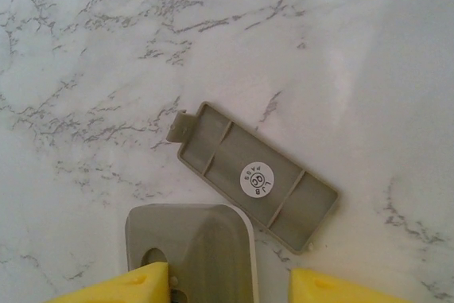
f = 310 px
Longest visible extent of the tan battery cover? 5.7 cm
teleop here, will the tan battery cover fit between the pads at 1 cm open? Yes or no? No
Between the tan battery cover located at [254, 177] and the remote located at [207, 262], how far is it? 3.0 cm
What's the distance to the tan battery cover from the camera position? 10.0 cm
